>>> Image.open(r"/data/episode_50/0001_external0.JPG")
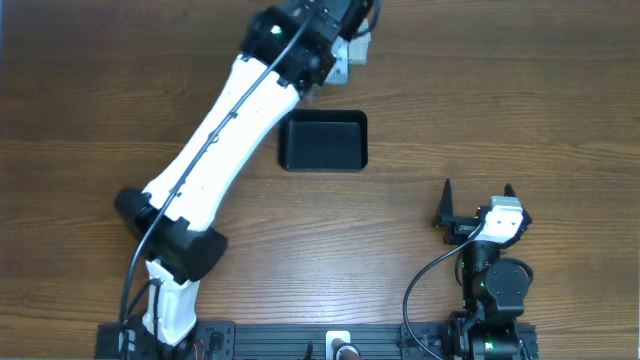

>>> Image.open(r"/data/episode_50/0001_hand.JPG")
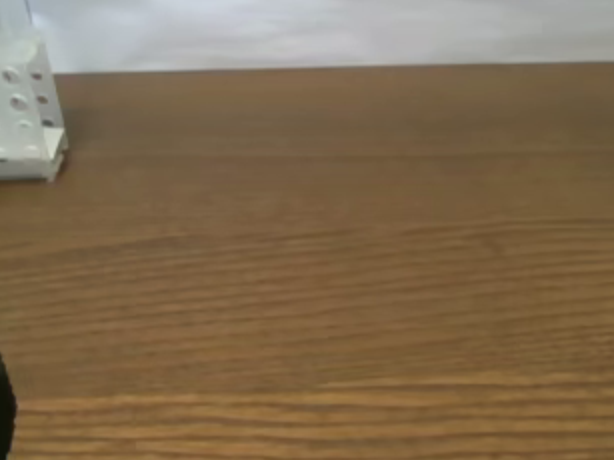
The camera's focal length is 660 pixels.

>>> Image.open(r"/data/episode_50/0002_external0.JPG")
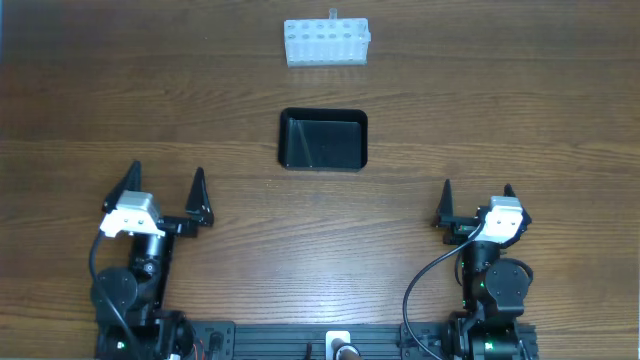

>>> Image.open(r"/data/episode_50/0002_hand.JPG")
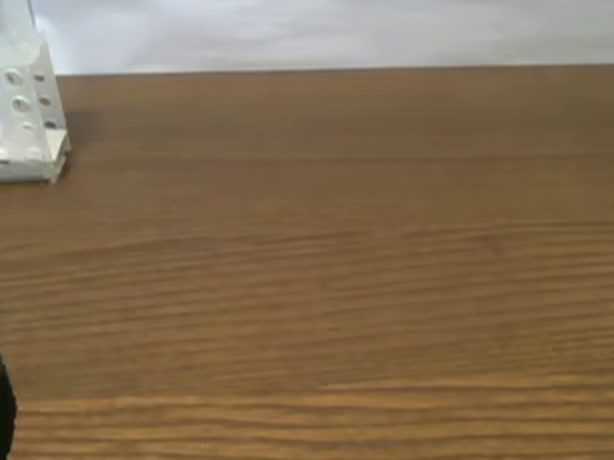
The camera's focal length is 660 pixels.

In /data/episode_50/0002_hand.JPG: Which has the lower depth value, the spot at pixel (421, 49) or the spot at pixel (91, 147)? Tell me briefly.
The spot at pixel (91, 147).
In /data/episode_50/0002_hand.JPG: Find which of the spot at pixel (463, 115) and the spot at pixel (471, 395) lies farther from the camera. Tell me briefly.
I think the spot at pixel (463, 115).
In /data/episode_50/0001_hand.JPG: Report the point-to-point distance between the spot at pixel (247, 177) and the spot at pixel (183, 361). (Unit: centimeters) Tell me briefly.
My estimate is 17.2 cm.
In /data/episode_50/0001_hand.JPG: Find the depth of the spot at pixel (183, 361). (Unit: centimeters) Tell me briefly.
The spot at pixel (183, 361) sits about 32.7 cm away.
